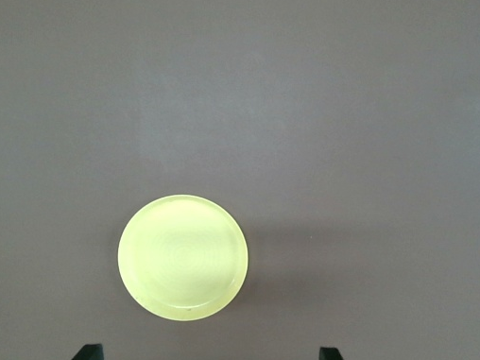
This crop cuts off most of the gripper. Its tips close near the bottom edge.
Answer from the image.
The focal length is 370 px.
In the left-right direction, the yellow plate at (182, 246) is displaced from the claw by 67 mm left.
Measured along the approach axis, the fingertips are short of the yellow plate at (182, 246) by 374 mm.
